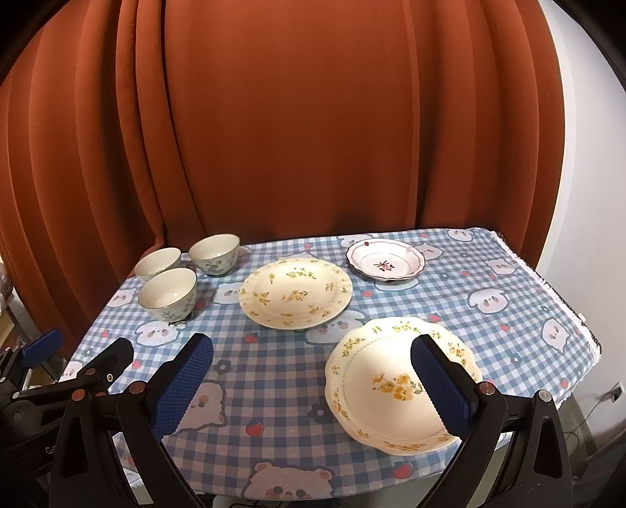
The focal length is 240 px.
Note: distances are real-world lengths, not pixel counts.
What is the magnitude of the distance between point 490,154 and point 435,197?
26.2cm

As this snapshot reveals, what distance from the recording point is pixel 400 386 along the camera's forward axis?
0.279 meters

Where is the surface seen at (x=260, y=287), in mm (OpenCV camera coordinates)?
(-99, 39, 460)

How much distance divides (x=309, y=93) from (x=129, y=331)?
2.138ft

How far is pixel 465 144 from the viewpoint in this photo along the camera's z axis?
524 mm

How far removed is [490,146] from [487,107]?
0.131m

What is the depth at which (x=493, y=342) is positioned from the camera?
0.317m

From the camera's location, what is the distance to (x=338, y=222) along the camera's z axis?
2.148 ft

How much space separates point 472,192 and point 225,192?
739mm

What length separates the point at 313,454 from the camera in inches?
8.54

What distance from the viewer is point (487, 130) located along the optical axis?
49.3 centimetres

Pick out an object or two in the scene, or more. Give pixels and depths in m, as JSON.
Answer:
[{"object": "scalloped yellow-flowered plate", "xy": [395, 381], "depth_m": 0.287}]

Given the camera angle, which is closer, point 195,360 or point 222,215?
point 195,360

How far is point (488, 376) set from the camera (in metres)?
0.267

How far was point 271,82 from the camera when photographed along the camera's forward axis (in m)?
0.423

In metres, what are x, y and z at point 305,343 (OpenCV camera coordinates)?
(-0.009, 0.120, 0.367)

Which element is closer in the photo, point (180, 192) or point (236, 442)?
point (236, 442)
